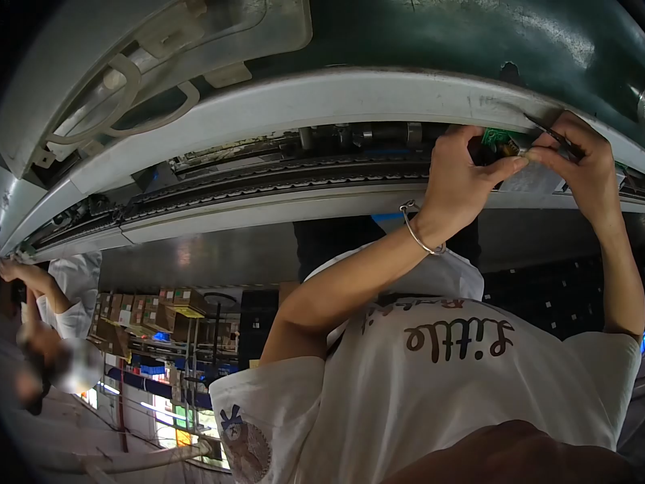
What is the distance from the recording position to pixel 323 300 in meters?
0.245

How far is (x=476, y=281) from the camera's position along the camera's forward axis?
1.237ft

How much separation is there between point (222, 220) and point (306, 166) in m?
0.122

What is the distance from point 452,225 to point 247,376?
8.60 inches

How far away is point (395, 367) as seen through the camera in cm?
17.4

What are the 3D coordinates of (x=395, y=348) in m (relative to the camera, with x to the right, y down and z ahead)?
(0.060, 0.090, 0.189)

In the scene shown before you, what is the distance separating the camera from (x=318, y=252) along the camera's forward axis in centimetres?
46.7

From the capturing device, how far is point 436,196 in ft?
0.596

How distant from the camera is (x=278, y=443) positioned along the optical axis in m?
0.141

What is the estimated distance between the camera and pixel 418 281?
36.1 centimetres

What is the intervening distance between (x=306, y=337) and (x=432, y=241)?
16.0 centimetres

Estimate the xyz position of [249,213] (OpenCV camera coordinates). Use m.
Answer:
(-0.089, -0.034, 0.290)

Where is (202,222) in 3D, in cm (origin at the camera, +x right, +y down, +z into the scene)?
(-15.6, -2.6, 29.2)

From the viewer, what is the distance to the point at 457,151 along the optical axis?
0.562 feet

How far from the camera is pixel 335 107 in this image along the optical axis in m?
0.161
